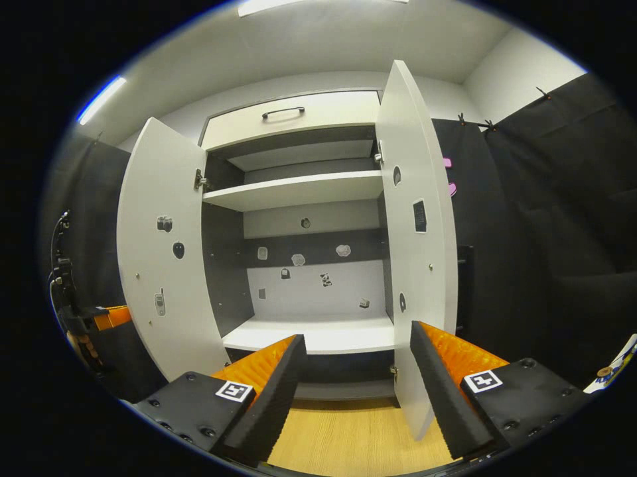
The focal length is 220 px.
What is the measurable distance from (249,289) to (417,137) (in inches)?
22.04

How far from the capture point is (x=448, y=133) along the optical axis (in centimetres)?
61.3

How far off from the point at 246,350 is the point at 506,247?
87.0cm

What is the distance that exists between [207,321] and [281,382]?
34.3 centimetres

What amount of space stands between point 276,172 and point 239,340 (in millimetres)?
479

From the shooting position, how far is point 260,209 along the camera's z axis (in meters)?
0.542

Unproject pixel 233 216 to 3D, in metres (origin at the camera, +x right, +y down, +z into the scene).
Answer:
(-0.220, -0.063, 0.517)

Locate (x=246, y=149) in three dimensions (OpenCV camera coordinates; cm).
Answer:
(-16.0, -21.3, 39.9)

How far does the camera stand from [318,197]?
452 mm

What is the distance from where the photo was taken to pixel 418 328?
11.6 centimetres

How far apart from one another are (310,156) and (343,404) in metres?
0.685

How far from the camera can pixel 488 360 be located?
0.201 feet

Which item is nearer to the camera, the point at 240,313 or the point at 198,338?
the point at 198,338

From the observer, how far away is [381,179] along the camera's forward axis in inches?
13.11

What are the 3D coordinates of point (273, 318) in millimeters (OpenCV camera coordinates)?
(-130, 243, 533)

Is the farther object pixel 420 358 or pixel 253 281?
pixel 253 281

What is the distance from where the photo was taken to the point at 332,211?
547 mm

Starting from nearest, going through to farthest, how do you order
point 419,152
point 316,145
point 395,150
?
point 419,152 → point 395,150 → point 316,145

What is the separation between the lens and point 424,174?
148 millimetres

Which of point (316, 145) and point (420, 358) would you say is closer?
point (420, 358)

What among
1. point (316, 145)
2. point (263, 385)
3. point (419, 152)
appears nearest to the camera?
point (263, 385)

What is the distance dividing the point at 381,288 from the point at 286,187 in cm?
37.1

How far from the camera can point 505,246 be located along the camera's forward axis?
1.769ft
